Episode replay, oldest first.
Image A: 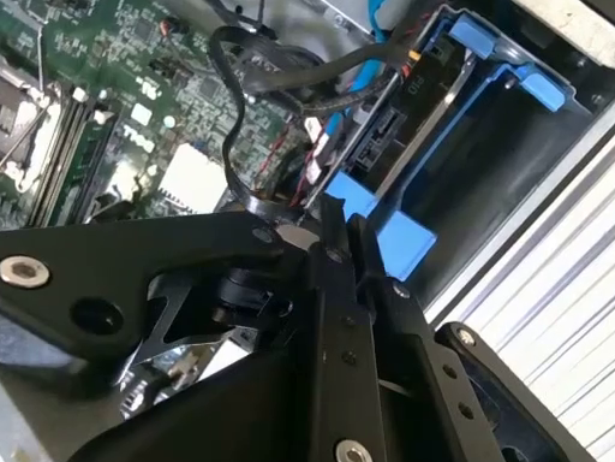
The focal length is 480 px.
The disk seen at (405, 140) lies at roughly 193 millimetres from the camera.
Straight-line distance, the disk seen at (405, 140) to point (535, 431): 127 millimetres.
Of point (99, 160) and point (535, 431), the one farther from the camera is point (99, 160).
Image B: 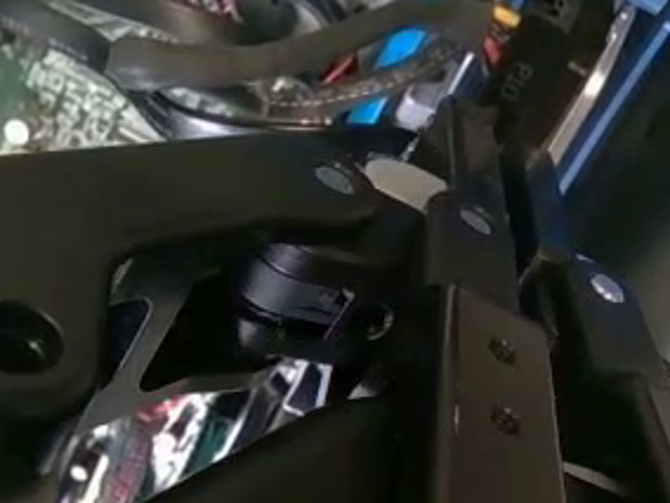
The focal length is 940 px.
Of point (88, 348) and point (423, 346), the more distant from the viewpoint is point (423, 346).
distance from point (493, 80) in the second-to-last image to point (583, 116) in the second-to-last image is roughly 43 millimetres
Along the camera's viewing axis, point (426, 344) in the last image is 96 millimetres out.
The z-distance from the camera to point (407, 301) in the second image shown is 108 millimetres.
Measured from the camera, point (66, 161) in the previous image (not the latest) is 362 millimetres away.
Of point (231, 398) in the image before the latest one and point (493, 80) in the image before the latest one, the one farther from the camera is point (493, 80) in the image before the latest one.
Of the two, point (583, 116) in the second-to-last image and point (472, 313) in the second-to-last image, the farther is point (472, 313) in the second-to-last image.
